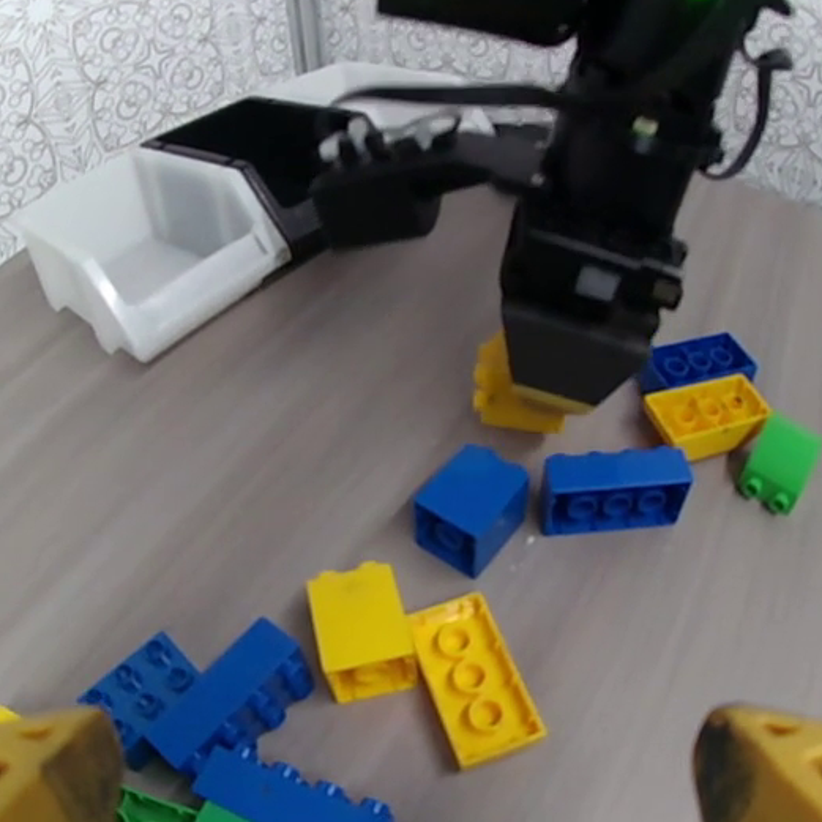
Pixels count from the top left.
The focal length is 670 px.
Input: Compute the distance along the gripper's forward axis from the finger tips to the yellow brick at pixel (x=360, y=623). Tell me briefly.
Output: That'd be 112 millimetres.
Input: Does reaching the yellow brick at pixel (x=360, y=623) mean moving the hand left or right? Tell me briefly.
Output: Left, as far as I can tell.
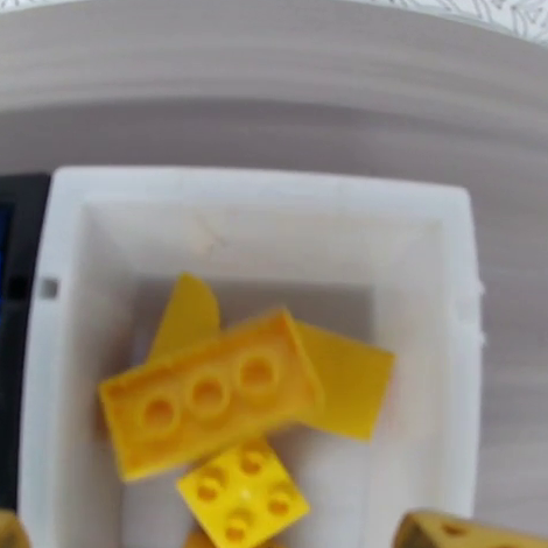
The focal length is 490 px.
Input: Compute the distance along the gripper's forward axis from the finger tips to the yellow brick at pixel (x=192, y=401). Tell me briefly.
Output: That'd be 57 millimetres.
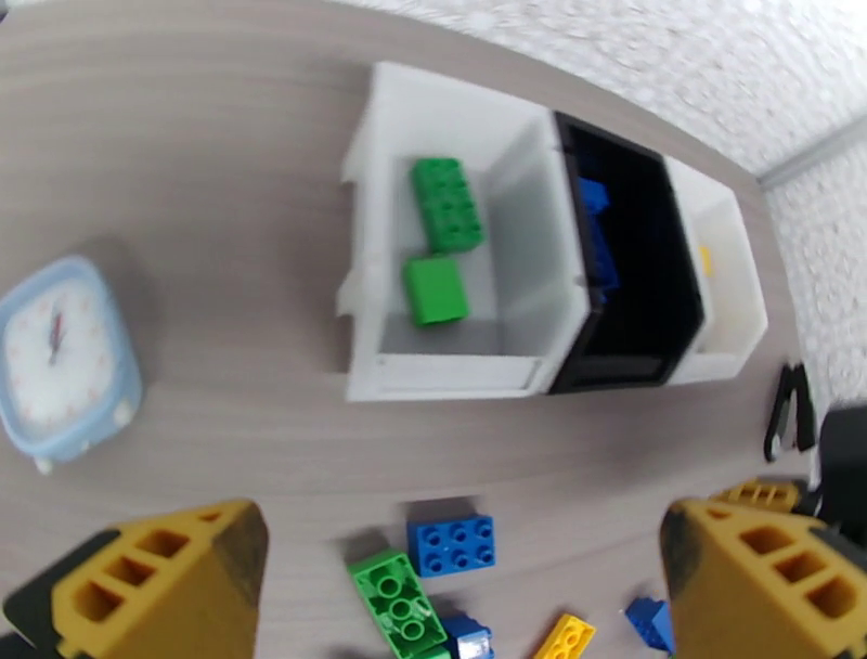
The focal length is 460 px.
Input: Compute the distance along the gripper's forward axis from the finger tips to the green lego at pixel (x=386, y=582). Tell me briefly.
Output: That'd be 65 millimetres.
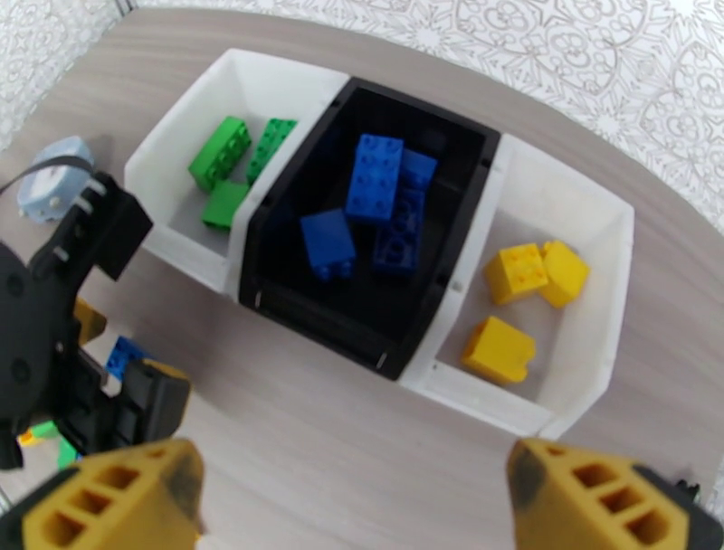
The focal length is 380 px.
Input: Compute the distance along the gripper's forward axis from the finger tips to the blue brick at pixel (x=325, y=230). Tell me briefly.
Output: That'd be 190 millimetres.
